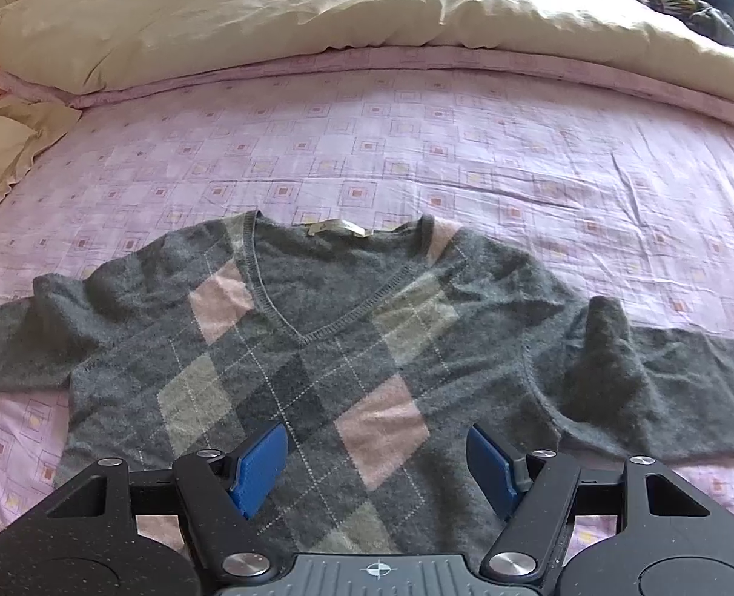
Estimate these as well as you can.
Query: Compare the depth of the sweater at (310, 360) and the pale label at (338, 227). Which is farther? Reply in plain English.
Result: When the sweater at (310, 360) and the pale label at (338, 227) are compared by camera distance, the farther is the pale label.
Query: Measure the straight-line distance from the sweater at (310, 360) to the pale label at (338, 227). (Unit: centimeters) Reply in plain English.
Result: Taking depth into account, the sweater at (310, 360) and the pale label at (338, 227) are 13.2 centimeters apart.
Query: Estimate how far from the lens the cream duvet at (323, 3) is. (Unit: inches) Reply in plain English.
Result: The range from the camera to the cream duvet at (323, 3) is 22.9 inches.
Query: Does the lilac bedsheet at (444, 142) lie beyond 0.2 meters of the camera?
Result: yep
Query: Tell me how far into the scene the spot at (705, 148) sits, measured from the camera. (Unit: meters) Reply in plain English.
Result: From the lens, the spot at (705, 148) is about 0.486 meters away.
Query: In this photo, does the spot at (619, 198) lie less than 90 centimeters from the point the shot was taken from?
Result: yep
